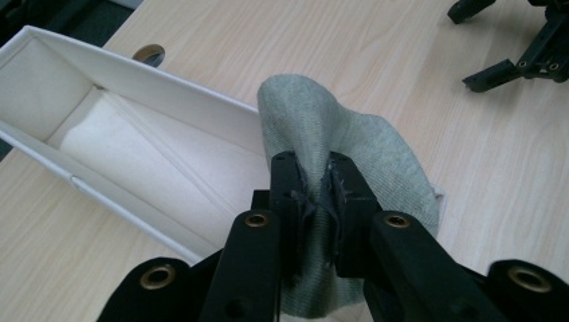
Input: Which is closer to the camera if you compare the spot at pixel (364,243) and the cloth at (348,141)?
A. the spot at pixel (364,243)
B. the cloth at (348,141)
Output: A.
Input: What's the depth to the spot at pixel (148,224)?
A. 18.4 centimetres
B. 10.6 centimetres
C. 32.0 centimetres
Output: A.
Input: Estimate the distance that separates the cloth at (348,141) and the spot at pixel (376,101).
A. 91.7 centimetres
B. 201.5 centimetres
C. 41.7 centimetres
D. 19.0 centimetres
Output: D.
